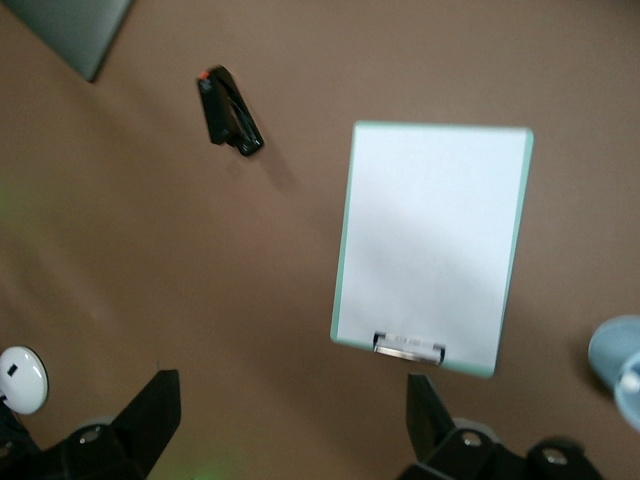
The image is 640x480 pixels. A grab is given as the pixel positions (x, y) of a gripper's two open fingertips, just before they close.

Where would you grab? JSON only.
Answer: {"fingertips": [[197, 113], [248, 109]]}

